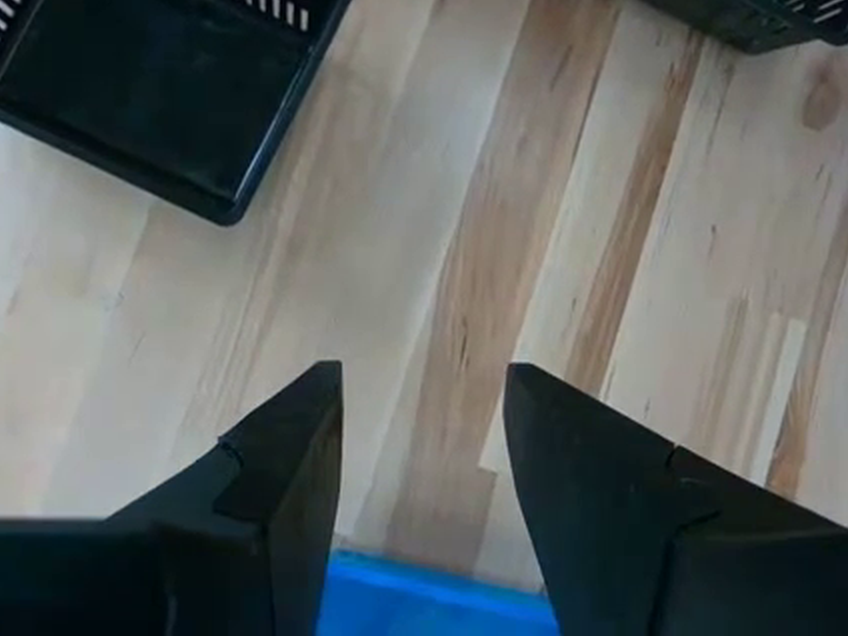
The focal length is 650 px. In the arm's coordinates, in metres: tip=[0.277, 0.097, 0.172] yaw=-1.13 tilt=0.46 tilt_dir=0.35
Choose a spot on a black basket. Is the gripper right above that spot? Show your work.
Black basket: at (125, 33)
Going straight down, the gripper lands at: (381, 369)
Error right in the image ≈ -0.122 m
Error up in the image ≈ 0.157 m
Image right, in the arm's axes = (cos(yaw), sin(yaw)) = (cos(-1.13), sin(-1.13)) = (0.427, -0.904)
Image up, in the arm's axes = (-sin(yaw), cos(yaw)) = (0.904, 0.427)
Move = error right × image right + error up × image up = -0.122 × (0.427, -0.904) + 0.157 × (0.904, 0.427) = (0.090, 0.177) m
Goal = tip + move = (0.277, 0.097) + (0.090, 0.177) = (0.367, 0.274) m
Length of the move = √(0.090² + 0.177²) = 0.199 m
Lined up (within 0.02 m)? 0.199 ≥ 0.02, so no
